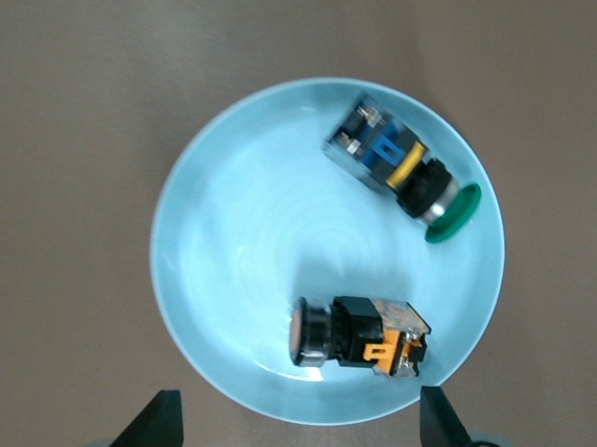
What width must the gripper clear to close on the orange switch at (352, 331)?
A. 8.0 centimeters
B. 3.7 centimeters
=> B
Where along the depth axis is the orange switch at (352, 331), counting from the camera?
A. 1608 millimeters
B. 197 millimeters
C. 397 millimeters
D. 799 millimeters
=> B
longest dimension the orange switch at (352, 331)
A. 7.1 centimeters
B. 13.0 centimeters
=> A
